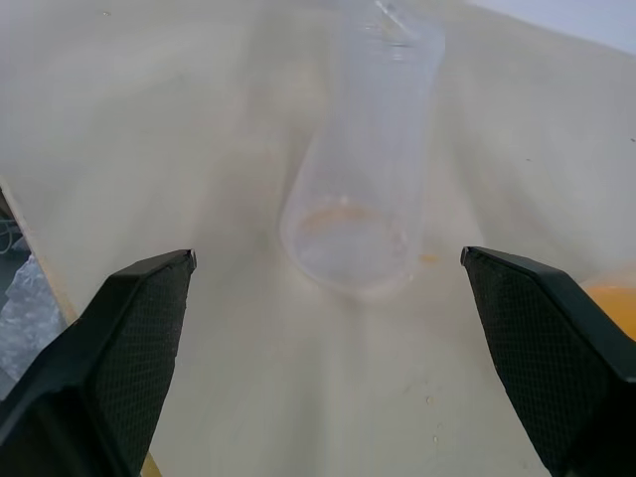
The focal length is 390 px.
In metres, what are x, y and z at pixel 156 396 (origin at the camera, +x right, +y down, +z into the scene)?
(-0.030, 0.030, 0.074)

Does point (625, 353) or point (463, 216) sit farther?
point (463, 216)

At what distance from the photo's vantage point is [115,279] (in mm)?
72

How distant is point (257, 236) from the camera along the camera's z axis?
8.57 inches

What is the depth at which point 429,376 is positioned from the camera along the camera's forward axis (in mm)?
182

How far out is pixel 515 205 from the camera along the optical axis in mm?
267

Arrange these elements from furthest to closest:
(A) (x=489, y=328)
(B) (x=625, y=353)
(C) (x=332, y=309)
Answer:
(C) (x=332, y=309) → (A) (x=489, y=328) → (B) (x=625, y=353)

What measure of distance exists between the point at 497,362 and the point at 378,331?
0.117 metres

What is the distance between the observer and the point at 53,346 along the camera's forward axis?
0.059 m

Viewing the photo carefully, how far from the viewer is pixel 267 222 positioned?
224 mm

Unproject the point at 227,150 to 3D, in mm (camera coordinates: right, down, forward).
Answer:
(-56, -57, 257)

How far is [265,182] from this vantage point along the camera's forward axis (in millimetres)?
241

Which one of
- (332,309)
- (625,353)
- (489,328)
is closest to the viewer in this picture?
(625,353)

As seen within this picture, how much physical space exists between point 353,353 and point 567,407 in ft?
0.439

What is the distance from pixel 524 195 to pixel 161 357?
0.270 meters

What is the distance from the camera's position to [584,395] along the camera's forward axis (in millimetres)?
59

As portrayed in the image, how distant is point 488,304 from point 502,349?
11 mm

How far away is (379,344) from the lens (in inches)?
7.63

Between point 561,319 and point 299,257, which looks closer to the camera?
point 561,319

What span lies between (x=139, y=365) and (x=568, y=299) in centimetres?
7.5

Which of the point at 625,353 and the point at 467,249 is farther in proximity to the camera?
the point at 467,249

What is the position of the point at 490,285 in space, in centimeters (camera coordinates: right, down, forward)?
(4.0, 1.1, 8.8)
